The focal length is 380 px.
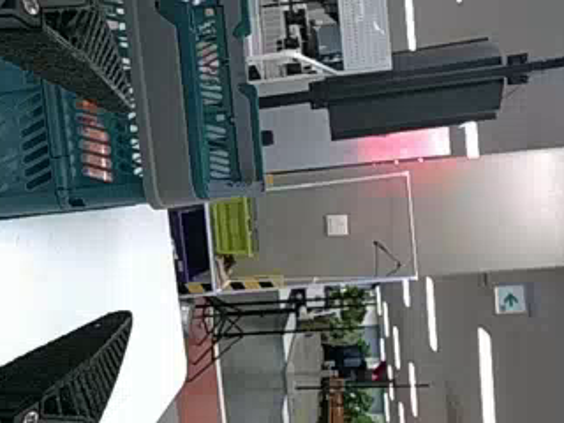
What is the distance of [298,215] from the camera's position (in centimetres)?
237.7

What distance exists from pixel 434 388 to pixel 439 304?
1351 mm

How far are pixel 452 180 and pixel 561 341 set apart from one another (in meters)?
1.56

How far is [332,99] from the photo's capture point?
1564mm

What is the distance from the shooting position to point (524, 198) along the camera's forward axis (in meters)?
2.18

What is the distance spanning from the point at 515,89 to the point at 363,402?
6635 mm

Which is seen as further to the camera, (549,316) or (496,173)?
(549,316)

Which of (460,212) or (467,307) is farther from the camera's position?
(467,307)

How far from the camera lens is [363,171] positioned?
2.29 m

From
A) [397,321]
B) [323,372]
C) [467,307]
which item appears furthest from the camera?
[323,372]

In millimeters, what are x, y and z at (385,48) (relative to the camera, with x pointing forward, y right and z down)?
(1551, 422, -667)

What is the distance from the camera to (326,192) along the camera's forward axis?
234.7cm

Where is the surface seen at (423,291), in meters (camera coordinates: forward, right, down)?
(6.148, 2.295, 1.297)

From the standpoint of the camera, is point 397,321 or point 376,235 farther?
point 397,321

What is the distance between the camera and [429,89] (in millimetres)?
1545

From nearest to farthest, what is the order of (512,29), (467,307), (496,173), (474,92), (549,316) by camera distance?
1. (474,92)
2. (496,173)
3. (549,316)
4. (512,29)
5. (467,307)

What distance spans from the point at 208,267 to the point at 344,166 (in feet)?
3.29

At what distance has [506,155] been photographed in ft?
7.15

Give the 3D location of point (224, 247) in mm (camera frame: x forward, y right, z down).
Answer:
(2138, -317, 201)

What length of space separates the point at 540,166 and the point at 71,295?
2439mm

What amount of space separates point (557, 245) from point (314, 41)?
7.53m

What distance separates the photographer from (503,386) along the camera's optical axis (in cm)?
365.7

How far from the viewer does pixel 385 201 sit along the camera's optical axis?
2291 mm
